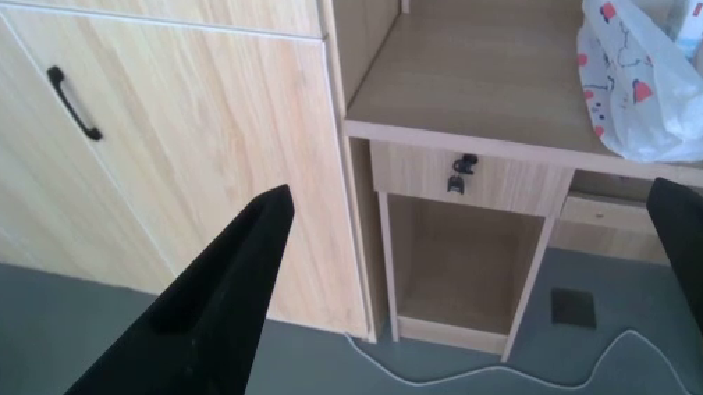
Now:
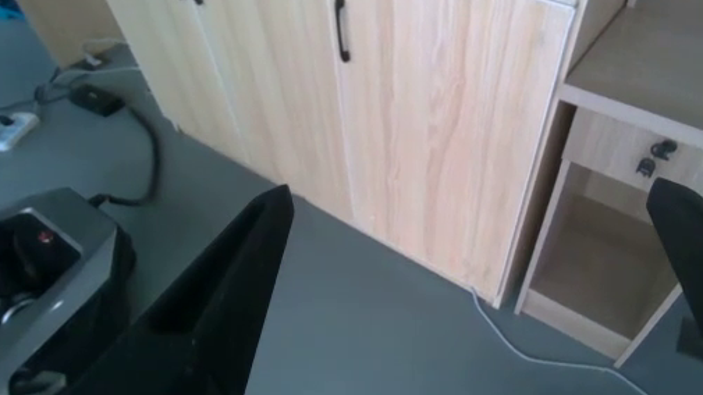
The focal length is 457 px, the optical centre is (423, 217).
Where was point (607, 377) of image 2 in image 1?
[498, 375]
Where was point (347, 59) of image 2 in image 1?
[98, 136]
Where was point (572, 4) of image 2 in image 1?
[320, 37]
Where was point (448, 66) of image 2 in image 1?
[217, 123]
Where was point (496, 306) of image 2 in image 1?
[373, 340]
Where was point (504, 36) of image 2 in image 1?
[262, 82]
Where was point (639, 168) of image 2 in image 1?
[450, 187]
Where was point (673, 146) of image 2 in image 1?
[474, 159]
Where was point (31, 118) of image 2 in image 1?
out of view
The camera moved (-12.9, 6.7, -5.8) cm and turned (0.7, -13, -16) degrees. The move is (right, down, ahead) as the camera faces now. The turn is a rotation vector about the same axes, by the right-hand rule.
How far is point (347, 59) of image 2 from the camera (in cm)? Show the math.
Same point in image 1: (98, 136)
Lens distortion: small
Without the rotation = (98, 136) rotated by (-0.7, 13, 16) degrees = (263, 87)
Shift in x = 263 - 347 = -84 px
Pixels from centre = 263 - 423 = -160 px
Depth = (focal length * move right - pixels from centre * move ahead) / shift = (457 * (-12.9) - (-160) * (-5.8)) / (-84) = (-5895.3 - 928) / (-84) = -6823.3 / (-84) = 81.2 cm
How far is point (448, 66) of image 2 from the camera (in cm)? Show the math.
Same point in image 1: (217, 123)
Lens distortion: small
Without the rotation = (217, 123) rotated by (-0.7, 13, 16) degrees = (361, 99)
Shift in x = 361 - 448 = -87 px
Pixels from centre = 361 - 423 = -62 px
Depth = (focal length * move right - pixels from centre * move ahead) / shift = (457 * (-12.9) - (-62) * (-5.8)) / (-87) = (-5895.3 - 359.6) / (-87) = -6254.9 / (-87) = 71.9 cm
